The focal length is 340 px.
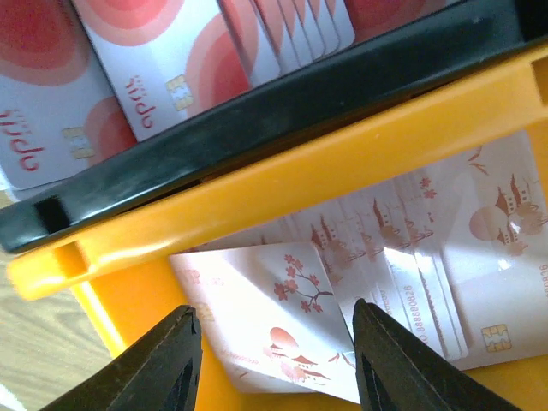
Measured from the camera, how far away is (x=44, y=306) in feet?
0.58

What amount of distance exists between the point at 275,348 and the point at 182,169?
92mm

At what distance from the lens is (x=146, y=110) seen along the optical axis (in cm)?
13.5

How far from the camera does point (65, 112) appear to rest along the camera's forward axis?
11.7cm

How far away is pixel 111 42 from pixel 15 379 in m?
0.20

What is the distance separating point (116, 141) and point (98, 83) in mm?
24

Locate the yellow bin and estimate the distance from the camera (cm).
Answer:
(256, 184), 5.9 cm

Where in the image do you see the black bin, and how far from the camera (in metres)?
(256, 129), 0.056 metres

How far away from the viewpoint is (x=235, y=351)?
5.24 inches

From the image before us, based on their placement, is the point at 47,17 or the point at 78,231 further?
the point at 47,17

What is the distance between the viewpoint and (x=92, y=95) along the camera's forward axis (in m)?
0.13

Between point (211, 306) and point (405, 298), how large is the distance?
0.07 meters

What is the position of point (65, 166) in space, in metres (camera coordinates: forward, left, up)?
(0.112, 0.071, 0.014)

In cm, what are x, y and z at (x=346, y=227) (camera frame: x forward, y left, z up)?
(11.4, -2.4, -0.7)

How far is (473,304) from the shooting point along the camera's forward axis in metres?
0.12

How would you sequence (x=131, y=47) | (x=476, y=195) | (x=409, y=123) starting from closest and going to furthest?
1. (x=409, y=123)
2. (x=476, y=195)
3. (x=131, y=47)

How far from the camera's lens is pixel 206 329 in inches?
5.27

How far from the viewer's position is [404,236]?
0.11 metres

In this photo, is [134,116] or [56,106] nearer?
[56,106]
